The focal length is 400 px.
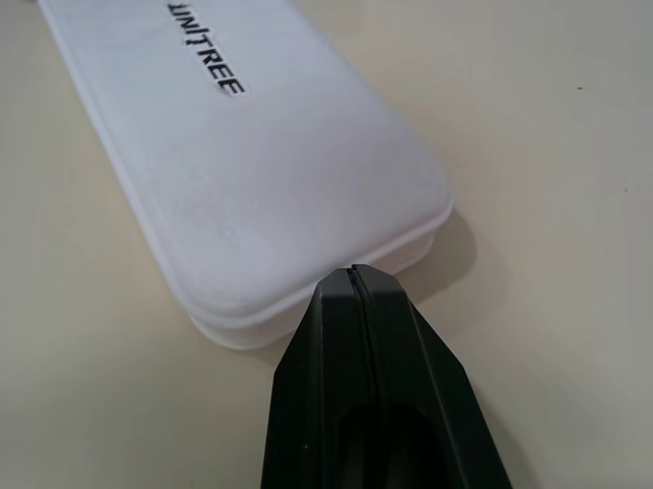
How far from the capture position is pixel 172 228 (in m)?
0.093

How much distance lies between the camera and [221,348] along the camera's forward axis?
10.6 cm

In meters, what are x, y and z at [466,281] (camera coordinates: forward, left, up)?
(0.121, -0.044, -0.011)

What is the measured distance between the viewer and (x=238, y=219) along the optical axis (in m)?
0.095

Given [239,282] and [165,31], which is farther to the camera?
[165,31]

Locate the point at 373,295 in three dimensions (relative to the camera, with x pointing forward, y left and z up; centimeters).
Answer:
(7.3, -1.0, -0.9)

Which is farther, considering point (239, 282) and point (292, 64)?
point (292, 64)

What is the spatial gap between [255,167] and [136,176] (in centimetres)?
3.0

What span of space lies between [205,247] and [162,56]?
0.237ft

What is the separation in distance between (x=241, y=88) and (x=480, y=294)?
0.309ft

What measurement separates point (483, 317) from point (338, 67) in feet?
0.288

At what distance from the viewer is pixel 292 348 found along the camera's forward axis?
6.9 cm

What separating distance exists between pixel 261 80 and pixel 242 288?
0.068 meters

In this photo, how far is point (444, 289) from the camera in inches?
4.72

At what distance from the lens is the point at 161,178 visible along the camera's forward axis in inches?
3.91

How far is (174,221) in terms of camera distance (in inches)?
3.68

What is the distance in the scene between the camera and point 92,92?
0.117m

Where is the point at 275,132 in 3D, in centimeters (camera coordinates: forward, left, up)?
(11.1, 1.2, 3.1)

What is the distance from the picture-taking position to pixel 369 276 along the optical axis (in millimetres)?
82

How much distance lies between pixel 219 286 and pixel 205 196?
24mm
